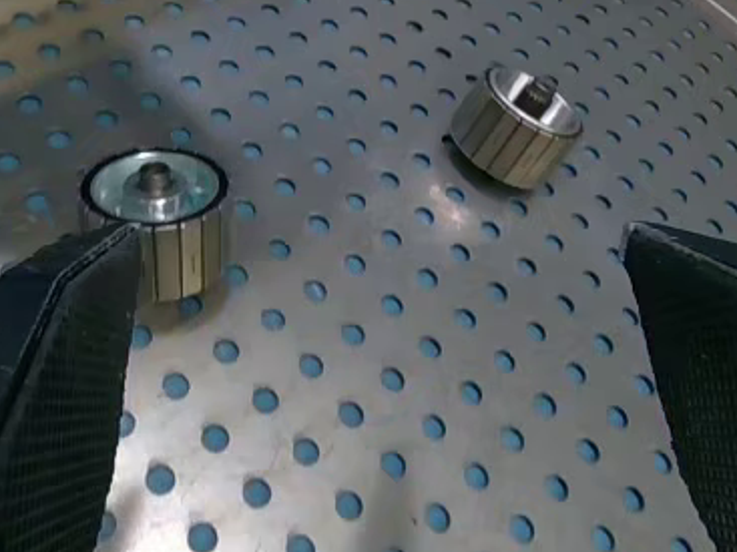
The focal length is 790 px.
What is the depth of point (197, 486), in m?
0.17
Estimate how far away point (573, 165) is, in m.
0.26
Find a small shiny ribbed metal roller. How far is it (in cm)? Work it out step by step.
Position in the image: (513, 125)
Opposite edges: (482, 170), (550, 78)
Span in pixels = √((550 - 482)² + (170 - 78)²) = 114 px
Physical span ≈ 3.6 cm
Distance from the camera = focal length × physical span / span in pixels = 790 × 3.6 / 114 = 24.9 cm
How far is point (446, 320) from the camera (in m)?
0.21
